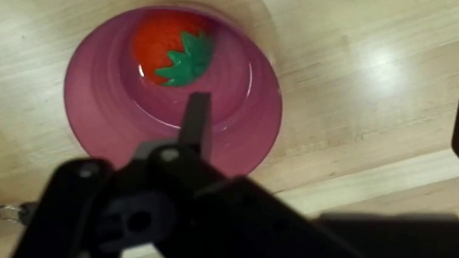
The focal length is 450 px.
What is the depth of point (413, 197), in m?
0.32
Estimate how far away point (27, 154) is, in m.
0.32
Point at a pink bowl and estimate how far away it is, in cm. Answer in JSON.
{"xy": [124, 110], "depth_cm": 29.1}
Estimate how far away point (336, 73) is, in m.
0.28
